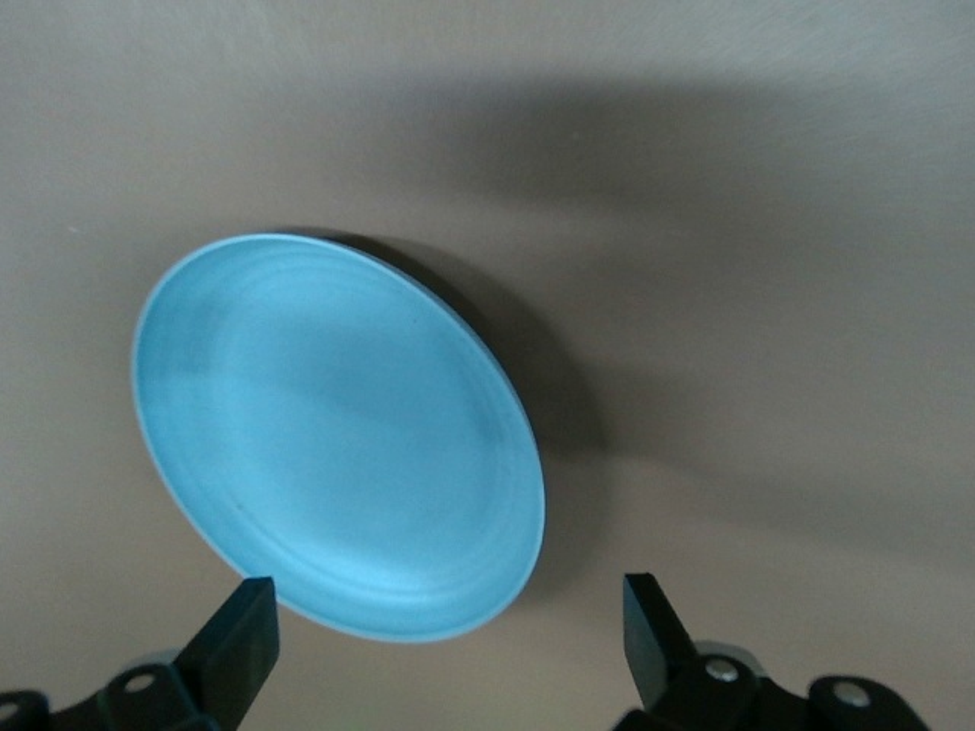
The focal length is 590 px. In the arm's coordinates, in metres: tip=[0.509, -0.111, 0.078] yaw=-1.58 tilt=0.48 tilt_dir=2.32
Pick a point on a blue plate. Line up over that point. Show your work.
Blue plate: pixel (337, 433)
Going straight down, the gripper lands at: (531, 441)
Gap right in the picture ~ -0.095 m
Gap up in the picture ~ -0.020 m
Picture right, in the arm's axes = (cos(yaw), sin(yaw)) = (cos(-1.58), sin(-1.58)) = (-0.009, -1.000)
Picture up, in the arm's axes = (-sin(yaw), cos(yaw)) = (1.000, -0.009)
Move = gap right * picture right + gap up * picture up = -0.095 * (-0.009, -1.000) + (-0.020) * (1.000, -0.009) = (-0.019, 0.095) m
New position = tip + move = (0.509, -0.111) + (-0.019, 0.095) = (0.490, -0.016) m
Distance to move = sqrt((-0.019)**2 + 0.095**2) = 0.097 m
Lined up before moving (within 0.02 m)? 0.097 >= 0.02, so no
